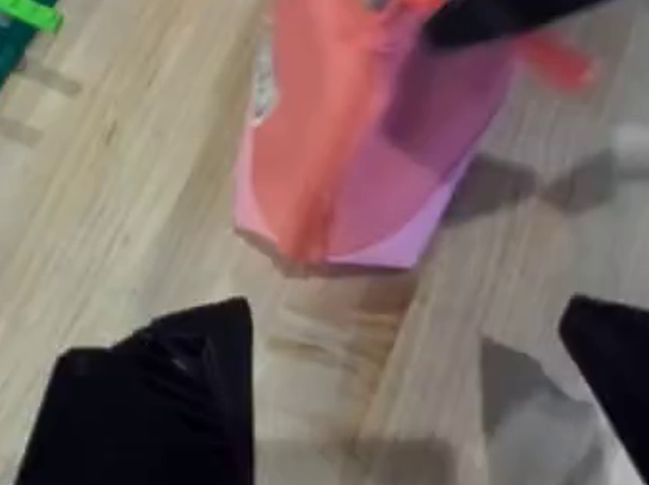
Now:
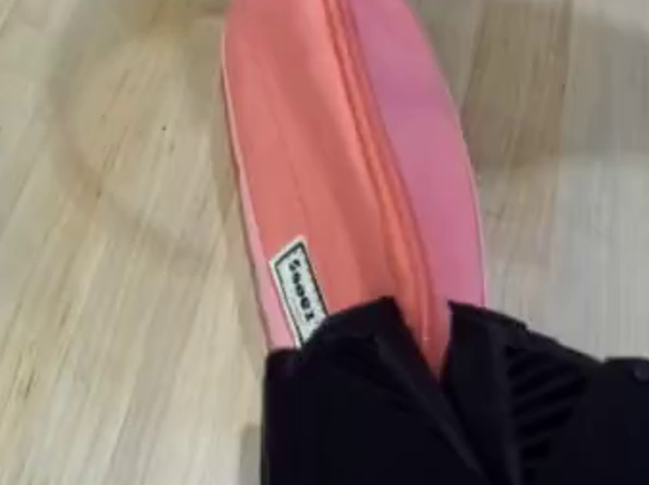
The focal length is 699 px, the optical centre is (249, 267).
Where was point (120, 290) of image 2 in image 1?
[202, 66]
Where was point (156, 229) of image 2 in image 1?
[243, 18]
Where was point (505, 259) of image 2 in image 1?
[563, 98]
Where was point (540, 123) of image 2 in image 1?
out of view
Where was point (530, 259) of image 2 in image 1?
[586, 101]
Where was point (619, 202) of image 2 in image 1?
out of view
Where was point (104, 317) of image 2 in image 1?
[185, 86]
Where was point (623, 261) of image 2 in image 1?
out of view
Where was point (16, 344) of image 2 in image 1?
[104, 96]
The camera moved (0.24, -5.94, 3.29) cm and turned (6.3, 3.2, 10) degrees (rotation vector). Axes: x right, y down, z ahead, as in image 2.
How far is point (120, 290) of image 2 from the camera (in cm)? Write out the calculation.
Same point in image 1: (202, 66)
Lens distortion: small
Without the rotation = (202, 66) rotated by (-6.3, -3.2, -10) degrees = (137, 160)
Parallax in y = 160 - 290 = -130 px
Pixels from centre = 160 - 267 = -107 px
Depth = (focal length * move down - pixels from centre * move ahead) / parallax = (699 * (-5.94) - (-107) * 3.29) / (-130) = (-4152.06 - (-352.03)) / (-130) = -3800.03 / (-130) = 29.2 cm
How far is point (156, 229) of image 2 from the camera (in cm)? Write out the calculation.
Same point in image 1: (243, 18)
Lens distortion: small
Without the rotation = (243, 18) rotated by (-6.3, -3.2, -10) degrees = (169, 109)
Parallax in y = 109 - 229 = -120 px
Pixels from centre = 109 - 267 = -158 px
Depth = (focal length * move down - pixels from centre * move ahead) / parallax = (699 * (-5.94) - (-158) * 3.29) / (-120) = (-4152.06 - (-519.82)) / (-120) = -3632.24 / (-120) = 30.3 cm
